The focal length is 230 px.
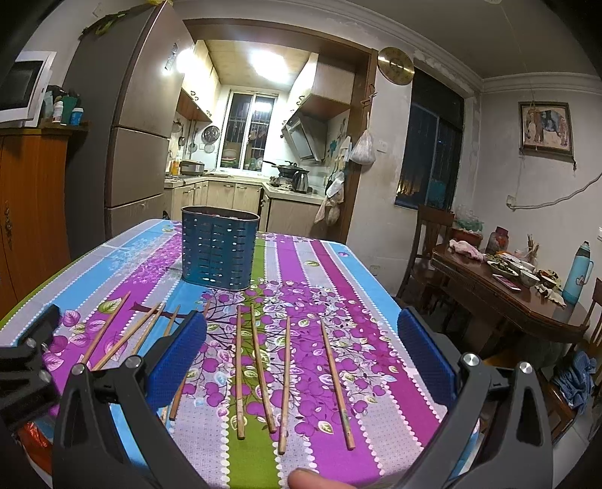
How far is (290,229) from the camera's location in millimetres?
1904

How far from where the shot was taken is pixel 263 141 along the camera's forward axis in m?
3.441

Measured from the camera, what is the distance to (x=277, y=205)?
1813mm

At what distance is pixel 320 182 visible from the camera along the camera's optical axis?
2436 millimetres

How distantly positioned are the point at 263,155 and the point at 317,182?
1485mm

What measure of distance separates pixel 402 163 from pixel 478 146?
1109 millimetres

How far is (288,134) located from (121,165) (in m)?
2.850

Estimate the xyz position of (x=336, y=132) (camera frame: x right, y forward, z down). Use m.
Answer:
(0.329, 2.022, -1.125)

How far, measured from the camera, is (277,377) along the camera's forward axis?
25.2cm

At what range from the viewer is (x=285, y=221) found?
6.142 ft

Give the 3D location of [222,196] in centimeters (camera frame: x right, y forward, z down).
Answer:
(-112.6, 304.3, -73.0)

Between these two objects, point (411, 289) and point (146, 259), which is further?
point (411, 289)

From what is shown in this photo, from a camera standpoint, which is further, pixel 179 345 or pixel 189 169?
pixel 189 169

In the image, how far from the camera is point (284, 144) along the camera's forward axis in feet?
11.198

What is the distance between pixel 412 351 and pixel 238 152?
150.64 inches

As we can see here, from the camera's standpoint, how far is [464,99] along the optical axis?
1.637 metres

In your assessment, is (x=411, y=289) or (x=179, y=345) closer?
(x=179, y=345)

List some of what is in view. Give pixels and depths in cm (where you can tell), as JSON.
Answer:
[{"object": "holder", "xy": [218, 248], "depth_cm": 39.8}, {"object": "chair", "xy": [429, 241], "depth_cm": 184.7}, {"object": "blue flask", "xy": [579, 271]}, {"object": "dark wooden table", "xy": [504, 297]}]
